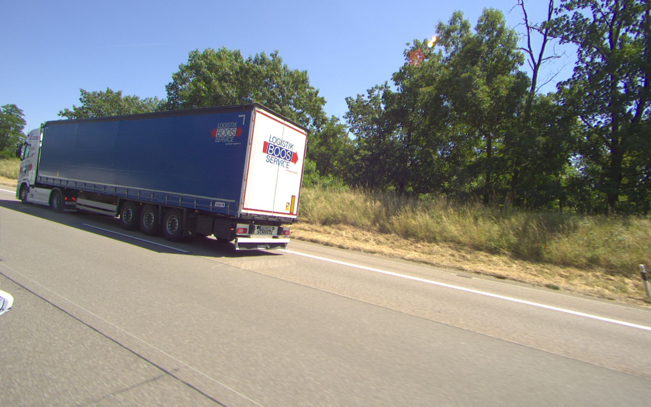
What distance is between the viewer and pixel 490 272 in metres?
12.2

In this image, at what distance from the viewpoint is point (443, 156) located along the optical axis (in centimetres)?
2581

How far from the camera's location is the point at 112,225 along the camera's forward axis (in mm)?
13042

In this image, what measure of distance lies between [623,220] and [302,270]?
14.0 meters

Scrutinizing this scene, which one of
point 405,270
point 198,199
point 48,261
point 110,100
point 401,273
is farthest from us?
point 110,100

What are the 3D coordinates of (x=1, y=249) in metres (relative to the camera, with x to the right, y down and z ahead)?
(-6.45, 0.70, 6.63)

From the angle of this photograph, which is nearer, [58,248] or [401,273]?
[58,248]

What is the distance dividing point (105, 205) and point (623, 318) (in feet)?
53.0

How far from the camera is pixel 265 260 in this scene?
923cm

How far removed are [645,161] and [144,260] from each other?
23.6m

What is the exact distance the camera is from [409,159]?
890 inches

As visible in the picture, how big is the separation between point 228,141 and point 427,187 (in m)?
15.5

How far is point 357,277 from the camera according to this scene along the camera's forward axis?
848 centimetres

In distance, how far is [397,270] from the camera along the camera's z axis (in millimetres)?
10891

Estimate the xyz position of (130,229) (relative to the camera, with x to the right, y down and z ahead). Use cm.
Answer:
(-742, 60, 1262)

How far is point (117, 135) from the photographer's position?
40.8 feet

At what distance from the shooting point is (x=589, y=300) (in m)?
9.97

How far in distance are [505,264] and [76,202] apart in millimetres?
17274

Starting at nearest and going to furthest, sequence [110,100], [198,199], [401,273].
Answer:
1. [198,199]
2. [401,273]
3. [110,100]

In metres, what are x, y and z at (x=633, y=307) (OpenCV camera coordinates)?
(8.83, 2.62, 9.63)

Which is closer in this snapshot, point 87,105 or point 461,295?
point 461,295

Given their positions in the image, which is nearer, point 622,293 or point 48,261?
point 48,261

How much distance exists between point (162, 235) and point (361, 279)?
655 cm
